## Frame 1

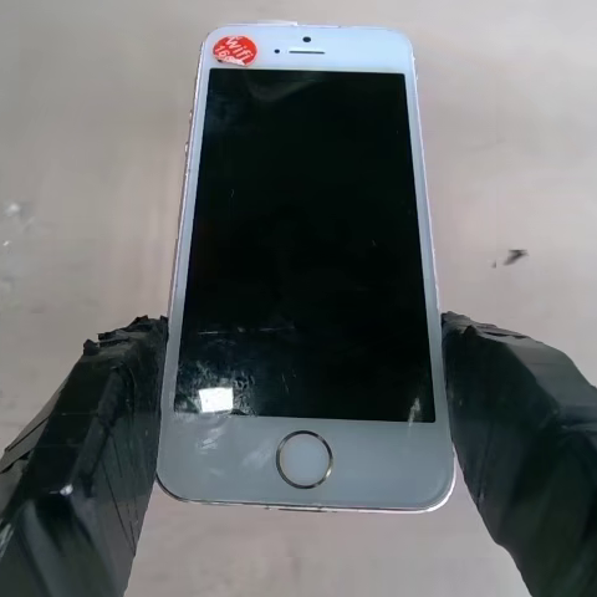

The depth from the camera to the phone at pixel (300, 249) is 0.106 m.
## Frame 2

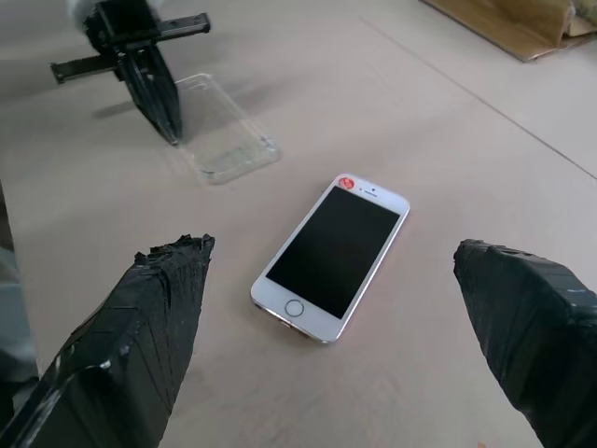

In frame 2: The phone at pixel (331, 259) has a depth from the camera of 0.222 m.
